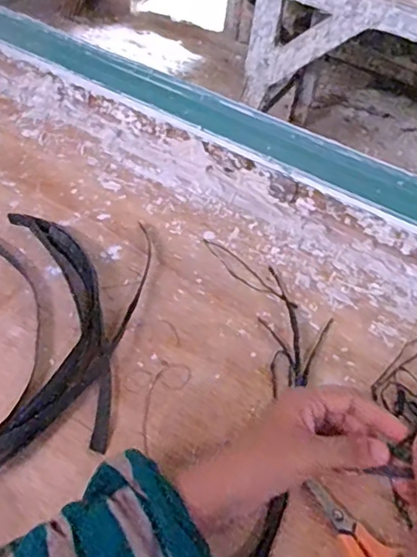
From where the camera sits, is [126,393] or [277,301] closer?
[126,393]

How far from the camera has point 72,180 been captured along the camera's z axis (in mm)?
682

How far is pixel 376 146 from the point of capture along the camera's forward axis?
2352 millimetres

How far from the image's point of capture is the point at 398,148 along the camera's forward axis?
2310 millimetres

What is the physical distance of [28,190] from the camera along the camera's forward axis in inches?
25.95

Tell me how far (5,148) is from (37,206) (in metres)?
0.13

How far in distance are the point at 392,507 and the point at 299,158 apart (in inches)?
15.49

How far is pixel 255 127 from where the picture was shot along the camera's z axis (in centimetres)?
73.0

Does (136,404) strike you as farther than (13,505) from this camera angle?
Yes

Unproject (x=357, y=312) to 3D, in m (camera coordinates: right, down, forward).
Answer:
(0.154, 0.031, 0.606)

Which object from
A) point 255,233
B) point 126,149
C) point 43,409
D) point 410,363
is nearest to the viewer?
point 43,409

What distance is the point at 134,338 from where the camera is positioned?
1.790ft

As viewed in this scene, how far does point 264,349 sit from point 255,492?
0.18 metres

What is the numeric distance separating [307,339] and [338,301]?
6.5 cm

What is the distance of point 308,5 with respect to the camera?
4.551 ft

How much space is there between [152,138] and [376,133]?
1.86 m

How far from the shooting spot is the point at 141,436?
0.49 metres

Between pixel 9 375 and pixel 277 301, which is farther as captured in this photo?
pixel 277 301

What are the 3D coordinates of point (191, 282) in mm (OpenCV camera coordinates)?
(-19, 2, 601)

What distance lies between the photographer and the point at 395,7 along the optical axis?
1308 mm

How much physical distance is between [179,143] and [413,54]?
2033mm

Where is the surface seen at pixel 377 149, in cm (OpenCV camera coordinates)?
(70.6, -54.6, 233.6)

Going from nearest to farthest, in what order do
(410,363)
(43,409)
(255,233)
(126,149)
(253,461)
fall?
(253,461)
(43,409)
(410,363)
(255,233)
(126,149)
